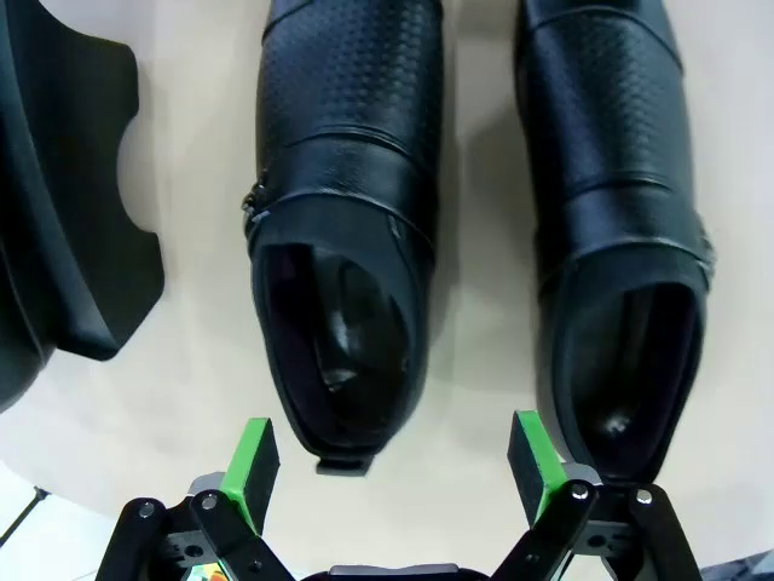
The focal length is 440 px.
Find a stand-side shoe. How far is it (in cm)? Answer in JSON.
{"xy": [345, 242], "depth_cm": 13.6}
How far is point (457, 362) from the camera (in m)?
0.264
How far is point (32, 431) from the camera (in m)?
0.412
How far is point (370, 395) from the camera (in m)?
0.190
